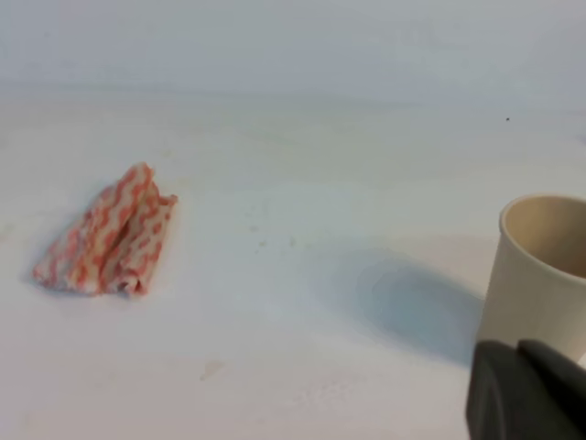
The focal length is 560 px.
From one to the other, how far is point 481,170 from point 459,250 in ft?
0.41

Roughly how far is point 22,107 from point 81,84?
0.07m

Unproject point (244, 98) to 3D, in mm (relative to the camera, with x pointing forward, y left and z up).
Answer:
(571, 39, 141)

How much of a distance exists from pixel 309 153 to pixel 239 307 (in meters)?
0.20

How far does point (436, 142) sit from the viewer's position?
0.53 metres

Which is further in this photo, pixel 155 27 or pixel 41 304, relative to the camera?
pixel 155 27

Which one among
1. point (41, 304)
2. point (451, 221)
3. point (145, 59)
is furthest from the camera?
point (145, 59)

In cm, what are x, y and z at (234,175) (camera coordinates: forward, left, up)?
(46.0, 4.0, 5.0)

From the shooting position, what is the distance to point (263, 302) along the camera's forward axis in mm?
350

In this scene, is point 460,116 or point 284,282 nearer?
point 284,282

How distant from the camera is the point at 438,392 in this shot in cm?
30.9

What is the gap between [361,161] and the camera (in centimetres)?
49.2

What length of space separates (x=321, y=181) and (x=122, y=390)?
0.788ft

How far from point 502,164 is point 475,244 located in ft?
0.42

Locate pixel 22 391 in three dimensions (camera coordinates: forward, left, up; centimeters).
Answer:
(28.8, 13.3, -8.0)

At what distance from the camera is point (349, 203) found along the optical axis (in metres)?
0.44

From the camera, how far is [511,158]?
518 mm

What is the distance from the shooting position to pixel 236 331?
1.083 feet

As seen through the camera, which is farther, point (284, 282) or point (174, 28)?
point (174, 28)

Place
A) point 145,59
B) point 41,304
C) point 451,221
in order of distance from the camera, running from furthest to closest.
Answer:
1. point 145,59
2. point 451,221
3. point 41,304

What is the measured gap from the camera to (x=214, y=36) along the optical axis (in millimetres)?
540

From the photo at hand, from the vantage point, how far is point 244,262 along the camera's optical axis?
1.238ft

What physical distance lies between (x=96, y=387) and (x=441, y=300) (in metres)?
0.22
